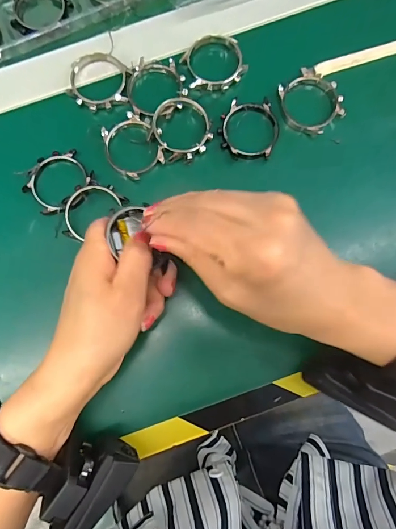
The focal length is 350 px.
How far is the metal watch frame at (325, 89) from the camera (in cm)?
28.7
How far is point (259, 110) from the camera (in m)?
0.28
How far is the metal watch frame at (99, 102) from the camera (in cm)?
29.4
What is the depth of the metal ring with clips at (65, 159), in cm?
28.1
